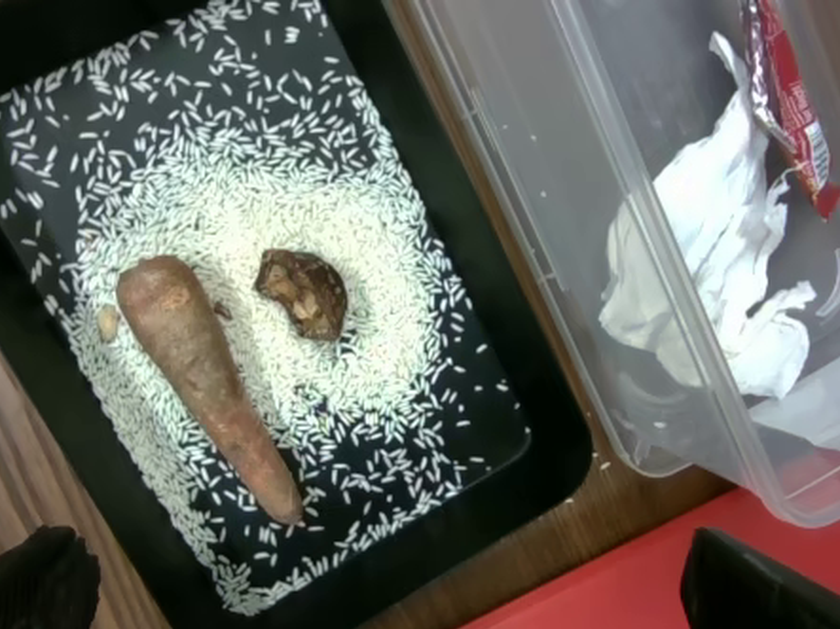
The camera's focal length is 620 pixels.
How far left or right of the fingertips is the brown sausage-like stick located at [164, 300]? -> I'd say 8.5 cm left.
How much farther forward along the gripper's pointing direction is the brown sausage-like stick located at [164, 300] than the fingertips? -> About 14.5 cm.
